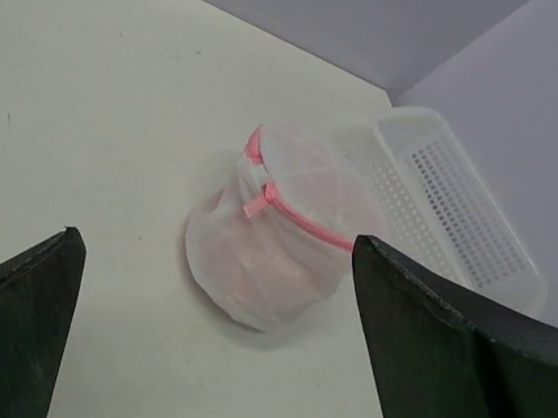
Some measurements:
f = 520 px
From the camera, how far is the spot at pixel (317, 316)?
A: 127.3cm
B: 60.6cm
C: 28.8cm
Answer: B: 60.6cm
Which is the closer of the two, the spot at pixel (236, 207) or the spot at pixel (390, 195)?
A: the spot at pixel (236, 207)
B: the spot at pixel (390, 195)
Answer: A: the spot at pixel (236, 207)
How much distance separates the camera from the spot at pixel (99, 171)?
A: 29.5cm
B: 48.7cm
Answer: B: 48.7cm
